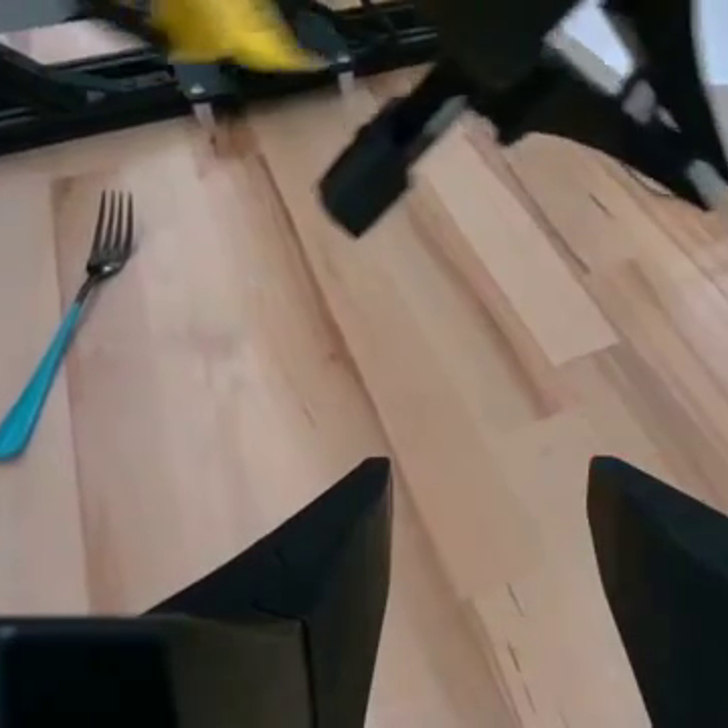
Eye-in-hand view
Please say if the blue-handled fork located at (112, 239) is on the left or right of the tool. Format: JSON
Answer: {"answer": "left"}
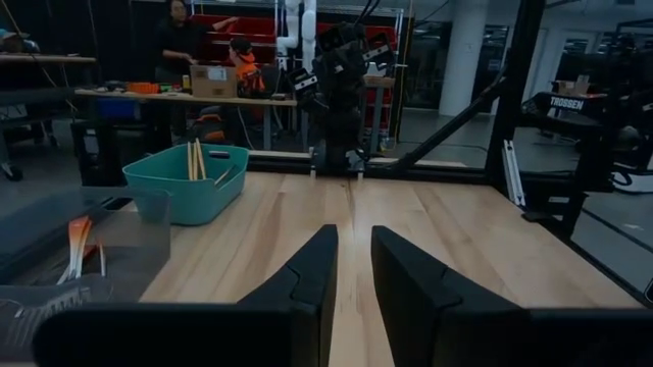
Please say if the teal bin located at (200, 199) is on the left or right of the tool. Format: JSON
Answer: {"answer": "left"}
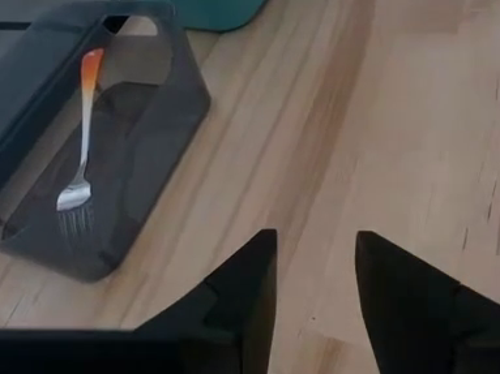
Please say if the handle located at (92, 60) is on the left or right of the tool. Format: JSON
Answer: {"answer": "left"}
